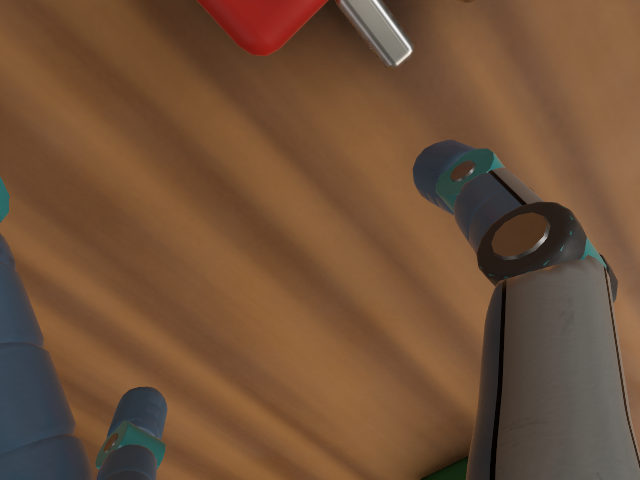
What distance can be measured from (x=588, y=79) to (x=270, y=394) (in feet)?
0.634

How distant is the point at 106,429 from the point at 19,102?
174 mm

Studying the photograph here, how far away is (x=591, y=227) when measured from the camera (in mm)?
184

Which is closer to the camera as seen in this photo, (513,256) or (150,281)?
(513,256)

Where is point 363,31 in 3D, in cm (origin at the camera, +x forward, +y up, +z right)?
(12.6, 5.8, 1.2)

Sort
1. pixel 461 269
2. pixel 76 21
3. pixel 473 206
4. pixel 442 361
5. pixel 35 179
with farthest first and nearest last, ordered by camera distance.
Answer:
pixel 442 361
pixel 461 269
pixel 35 179
pixel 76 21
pixel 473 206

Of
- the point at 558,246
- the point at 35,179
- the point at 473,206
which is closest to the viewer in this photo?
the point at 558,246

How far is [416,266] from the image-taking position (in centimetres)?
19.2

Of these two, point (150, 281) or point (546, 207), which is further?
point (150, 281)

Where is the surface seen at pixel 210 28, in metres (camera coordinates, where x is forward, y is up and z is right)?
(0.144, 0.067, -0.035)

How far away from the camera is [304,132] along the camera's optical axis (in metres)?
0.162

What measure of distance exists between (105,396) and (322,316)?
122mm

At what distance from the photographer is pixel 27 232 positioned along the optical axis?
0.595 feet

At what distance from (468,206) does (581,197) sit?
0.393 feet

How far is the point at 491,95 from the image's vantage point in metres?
0.156

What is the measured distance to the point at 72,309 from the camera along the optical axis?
0.202 m

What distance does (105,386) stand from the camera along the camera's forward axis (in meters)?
0.227

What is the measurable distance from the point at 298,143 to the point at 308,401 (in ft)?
0.453

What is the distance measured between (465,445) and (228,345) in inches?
5.80

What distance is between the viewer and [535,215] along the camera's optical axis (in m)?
0.067

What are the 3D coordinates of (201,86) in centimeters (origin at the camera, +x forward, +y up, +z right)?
(15.3, 5.2, -4.0)

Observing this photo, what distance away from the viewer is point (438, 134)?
0.163 m

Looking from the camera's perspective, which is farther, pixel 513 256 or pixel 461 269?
pixel 461 269
